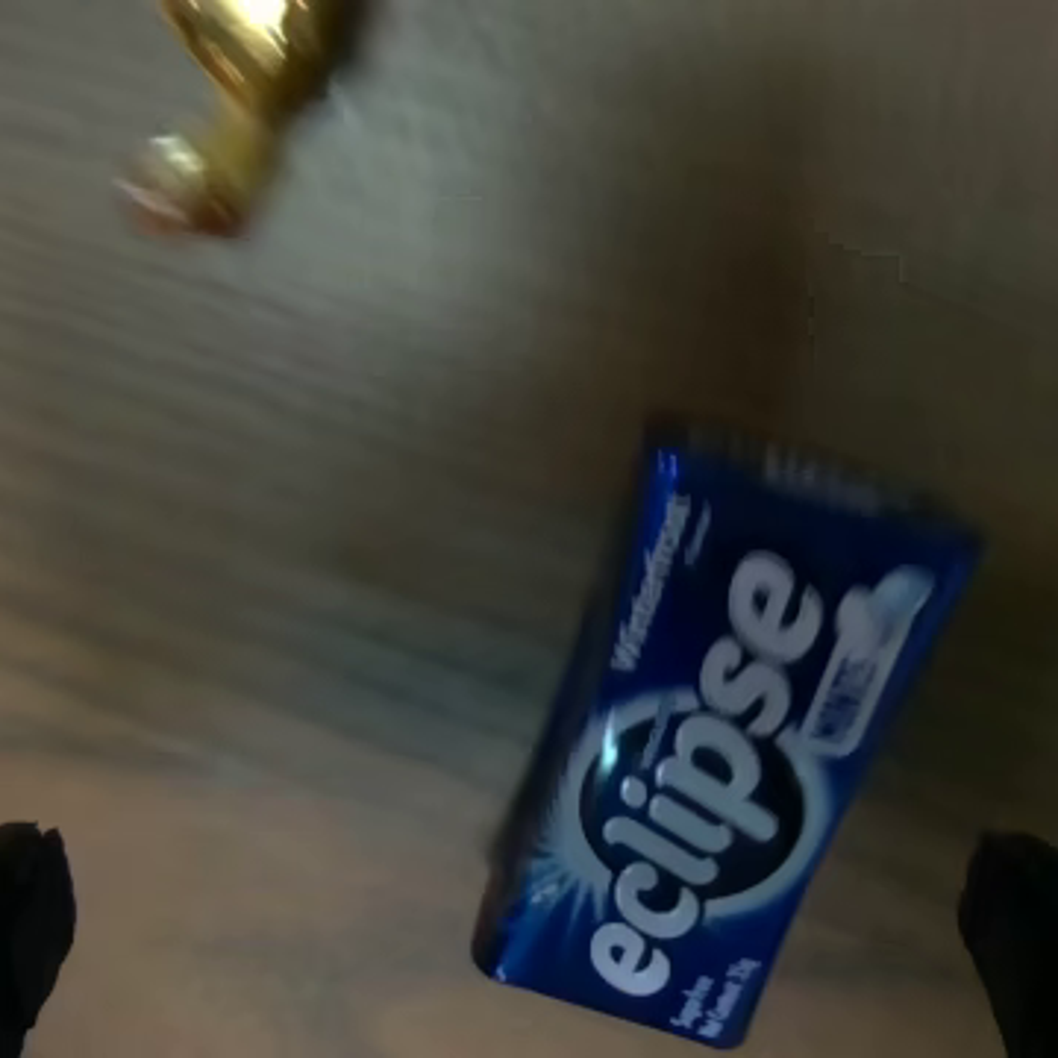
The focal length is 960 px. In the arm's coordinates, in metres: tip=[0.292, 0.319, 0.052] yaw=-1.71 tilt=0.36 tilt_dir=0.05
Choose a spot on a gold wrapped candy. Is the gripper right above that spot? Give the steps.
Gold wrapped candy: at (245, 86)
Going straight down, the gripper lands at: (591, 620)
Error right in the image ≈ -0.049 m
Error up in the image ≈ 0.083 m
Image right, in the arm's axes = (cos(yaw), sin(yaw)) = (cos(-1.71), sin(-1.71)) = (-0.139, -0.990)
Image up, in the arm's axes = (-sin(yaw), cos(yaw)) = (0.990, -0.139)
Move = error right * image right + error up * image up = -0.049 * (-0.139, -0.990) + 0.083 * (0.990, -0.139) = (0.089, 0.037) m
Goal = tip + move = (0.292, 0.319) + (0.089, 0.037) = (0.381, 0.356) m
Length of the move = sqrt(0.089^2 + 0.037^2) = 0.096 m
Lined up (within 0.02 m)? 0.096 >= 0.02, so no
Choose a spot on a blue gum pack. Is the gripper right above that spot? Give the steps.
Blue gum pack: at (736, 747)
Going straight down, the gripper lands at: (591, 620)
Error right in the image ≈ 0.021 m
Error up in the image ≈ -0.008 m
Image right, in the arm's axes = (cos(yaw), sin(yaw)) = (cos(-1.71), sin(-1.71)) = (-0.139, -0.990)
Image up, in the arm's axes = (-sin(yaw), cos(yaw)) = (0.990, -0.139)
Move = error right * image right + error up * image up = 0.021 * (-0.139, -0.990) + (-0.008) * (0.990, -0.139) = (-0.011, -0.020) m
Goal = tip + move = (0.292, 0.319) + (-0.011, -0.020) = (0.281, 0.299) m
Length of the move = sqrt((-0.011)^2 + (-0.020)^2) = 0.023 m
Lined up (within 0.02 m)? 0.023 >= 0.02, so no
